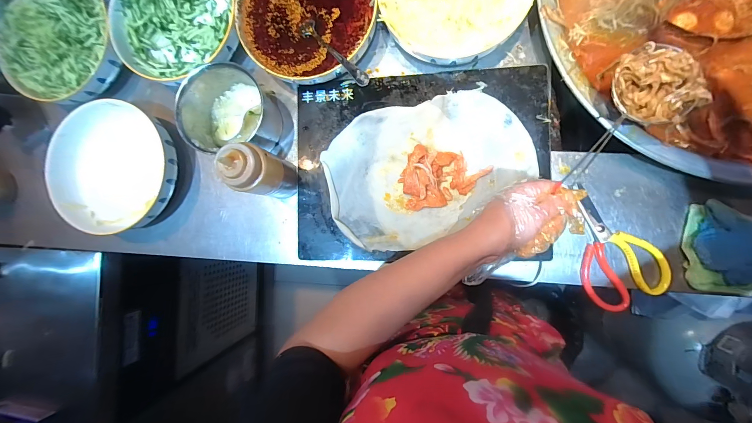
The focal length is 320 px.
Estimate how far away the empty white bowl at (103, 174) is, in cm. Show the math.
Edge pixels: (110, 98), (110, 235)
Real span parallel to the image plane ≈ 24.5 cm
Span in the image = 235 - 98 = 137 px
Depth = focal length × real span / span in the image = 320 × 24.5 / 137 = 57.2 cm
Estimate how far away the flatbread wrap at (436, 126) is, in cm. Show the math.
Edge pixels: (329, 194), (535, 148)
Real span parallel to the image plane ≈ 33.0 cm
Span in the image = √((535 - 329)² + (194 - 148)²) = 211 px
Depth = focal length × real span / span in the image = 320 × 33.0 / 211 = 50.0 cm
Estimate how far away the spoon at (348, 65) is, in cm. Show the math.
Edge pixels: (302, 23), (366, 85)
Real span parallel to the image plane ≈ 13.7 cm
Span in the image = √((366 - 302)² + (85 - 23)²) = 89 px
Depth = focal length × real span / span in the image = 320 × 13.7 / 89 = 49.3 cm
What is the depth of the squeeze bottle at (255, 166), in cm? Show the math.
Edge pixels: (214, 161), (297, 174)
Real span parallel to the image plane ≈ 12.2 cm
Span in the image = √((297 - 214)² + (174 - 161)²) = 84 px
Depth = focal length × real span / span in the image = 320 × 12.2 / 84 = 46.5 cm
